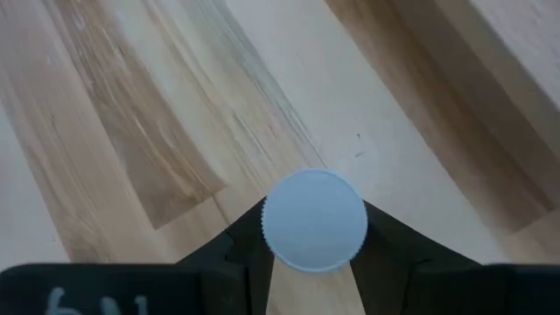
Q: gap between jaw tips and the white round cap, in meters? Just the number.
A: 0.040
